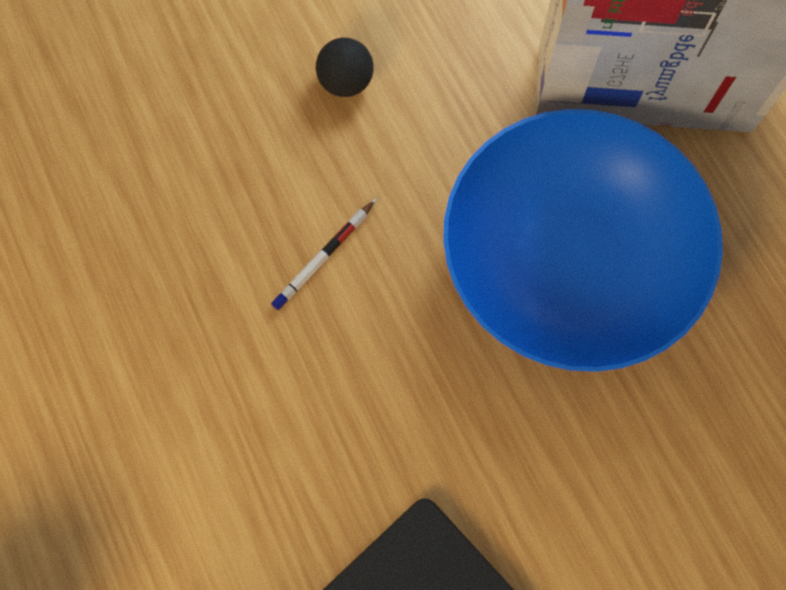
1. Measured side to side, is the ball larger than 3 inches?
no
2. Judging by the image, how wide do you think the bowl is, in inches? Number only.
7.2
3. camera to the ball distance pls
[inches] Number only.
26.9
4. Guess how far the bowl is from the lens. [inches] Number only.
26.8
